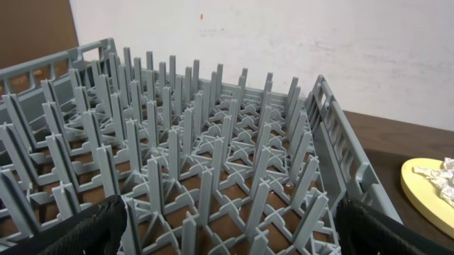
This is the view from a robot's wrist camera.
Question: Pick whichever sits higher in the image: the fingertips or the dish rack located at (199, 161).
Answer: The dish rack located at (199, 161) is higher in the image.

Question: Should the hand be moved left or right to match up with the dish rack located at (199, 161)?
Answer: I'd say left.

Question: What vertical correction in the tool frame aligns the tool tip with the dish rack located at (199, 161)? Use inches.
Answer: Move the gripper 4.8 inches down.

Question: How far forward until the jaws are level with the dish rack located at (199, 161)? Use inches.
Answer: The dish rack located at (199, 161): 8.3 inches.

